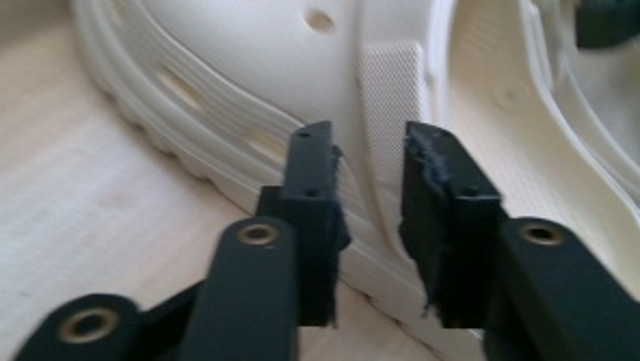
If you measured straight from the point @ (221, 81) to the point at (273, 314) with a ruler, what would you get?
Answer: 9.5 centimetres
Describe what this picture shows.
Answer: A black two-fingered gripper is held open in front of a cream-coloured clog-style shoe resting on a pale, wood-like surface.
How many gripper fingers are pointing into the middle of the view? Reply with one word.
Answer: Two
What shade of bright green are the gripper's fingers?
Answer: The gripper's fingers are black, not green.
